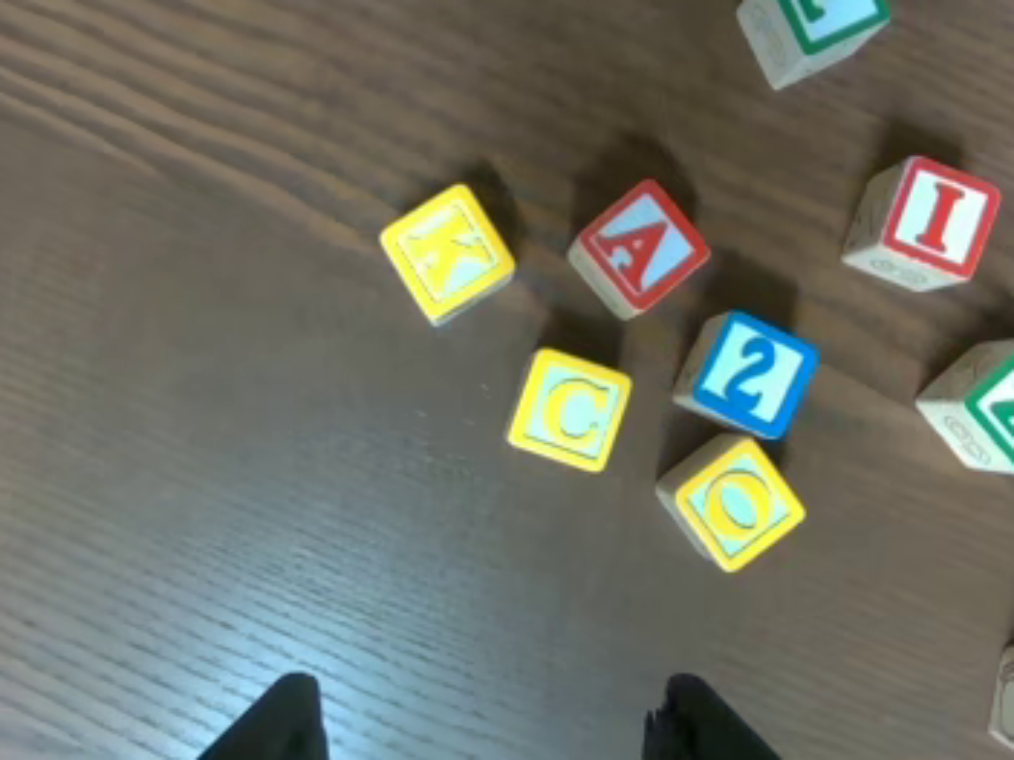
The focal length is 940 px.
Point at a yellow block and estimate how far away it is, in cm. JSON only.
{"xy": [446, 247], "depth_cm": 27.3}
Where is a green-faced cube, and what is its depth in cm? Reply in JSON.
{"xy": [810, 15], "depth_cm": 27.6}
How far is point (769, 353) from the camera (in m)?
0.28
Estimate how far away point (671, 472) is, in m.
0.30
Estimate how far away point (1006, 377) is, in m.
0.28
